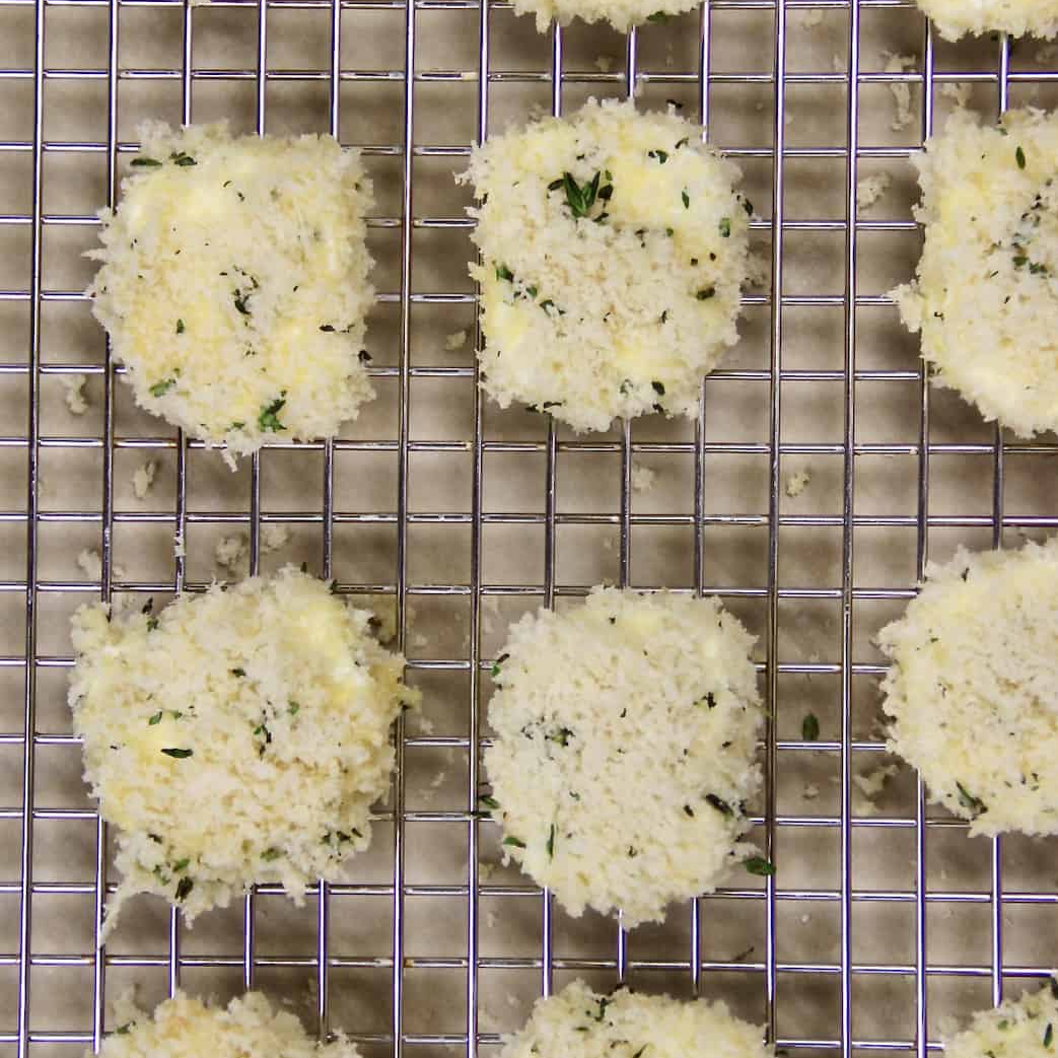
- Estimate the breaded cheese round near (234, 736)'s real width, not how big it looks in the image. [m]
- 0.056 m
